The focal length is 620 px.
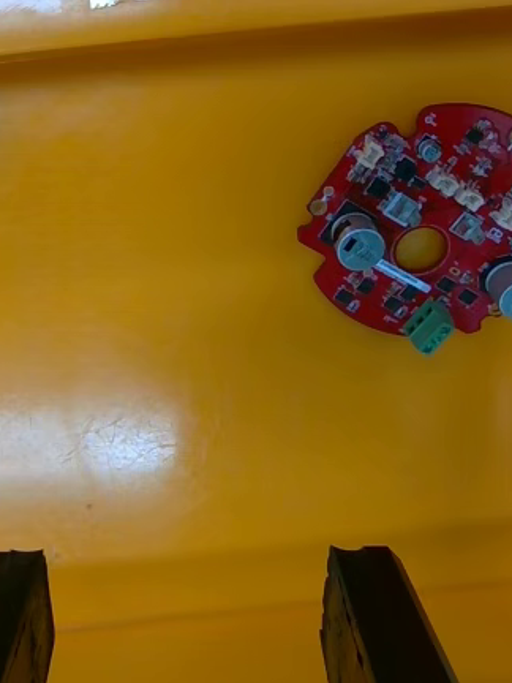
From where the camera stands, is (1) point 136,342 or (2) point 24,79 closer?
(2) point 24,79

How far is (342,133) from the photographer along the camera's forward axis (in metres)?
0.214

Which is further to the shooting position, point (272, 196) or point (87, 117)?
point (272, 196)

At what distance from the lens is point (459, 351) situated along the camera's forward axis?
265 millimetres

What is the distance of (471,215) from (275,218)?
6.8 cm

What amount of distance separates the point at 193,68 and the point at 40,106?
0.053 metres

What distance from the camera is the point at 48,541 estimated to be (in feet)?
0.940

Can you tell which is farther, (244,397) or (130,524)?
(130,524)

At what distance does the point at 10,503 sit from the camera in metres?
0.273

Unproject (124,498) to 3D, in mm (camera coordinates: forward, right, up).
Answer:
(280, -59, -70)

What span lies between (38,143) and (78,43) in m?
0.074

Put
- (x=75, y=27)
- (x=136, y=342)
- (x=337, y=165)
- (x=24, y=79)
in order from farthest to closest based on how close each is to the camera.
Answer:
(x=136, y=342) → (x=337, y=165) → (x=24, y=79) → (x=75, y=27)

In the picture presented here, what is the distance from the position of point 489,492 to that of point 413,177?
16.4 centimetres

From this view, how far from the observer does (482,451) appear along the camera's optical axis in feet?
0.963

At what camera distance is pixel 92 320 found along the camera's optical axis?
23.6cm

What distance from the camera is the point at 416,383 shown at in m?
0.270

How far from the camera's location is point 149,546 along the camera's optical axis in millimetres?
296

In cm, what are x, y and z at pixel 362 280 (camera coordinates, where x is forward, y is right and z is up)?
(23.8, 4.0, 2.3)

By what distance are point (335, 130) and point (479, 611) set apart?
0.244 metres

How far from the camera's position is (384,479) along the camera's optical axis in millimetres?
294

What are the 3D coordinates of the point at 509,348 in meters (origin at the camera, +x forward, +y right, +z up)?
(0.268, 0.104, -0.002)

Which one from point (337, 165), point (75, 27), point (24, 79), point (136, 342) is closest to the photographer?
point (75, 27)

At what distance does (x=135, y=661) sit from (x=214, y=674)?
3.8 cm
